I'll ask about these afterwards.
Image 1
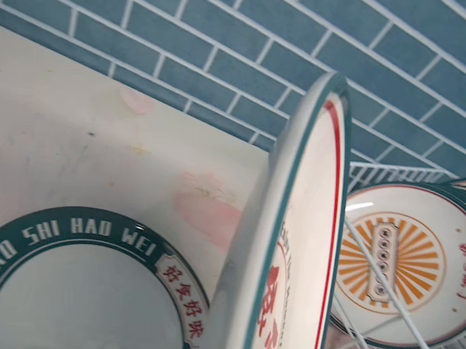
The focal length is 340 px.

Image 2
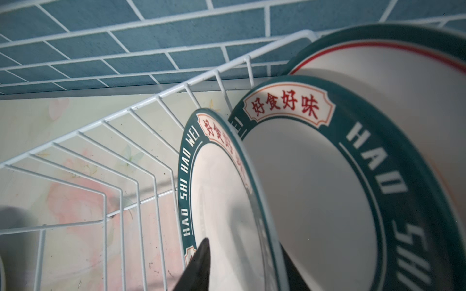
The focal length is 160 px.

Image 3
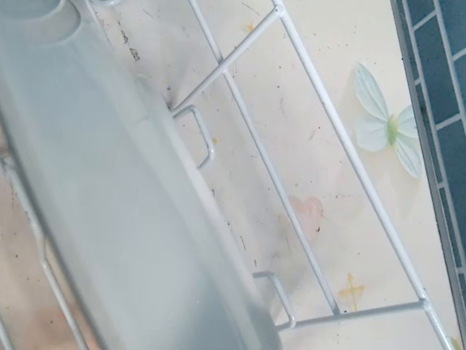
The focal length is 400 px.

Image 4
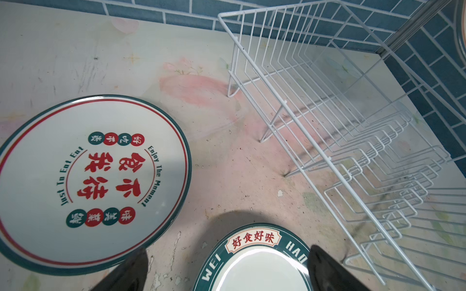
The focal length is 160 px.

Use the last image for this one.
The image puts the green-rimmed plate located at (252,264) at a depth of 0.226 m.
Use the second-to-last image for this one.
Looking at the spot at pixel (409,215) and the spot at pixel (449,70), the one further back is the spot at pixel (449,70).
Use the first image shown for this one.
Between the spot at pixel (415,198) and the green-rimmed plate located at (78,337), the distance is 0.384 m.
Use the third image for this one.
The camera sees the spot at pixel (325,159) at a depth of 0.332 m.
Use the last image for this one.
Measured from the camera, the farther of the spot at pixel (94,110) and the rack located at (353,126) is the rack located at (353,126).
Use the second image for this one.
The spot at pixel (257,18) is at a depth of 0.194 m.
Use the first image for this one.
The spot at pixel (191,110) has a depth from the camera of 0.574 m.
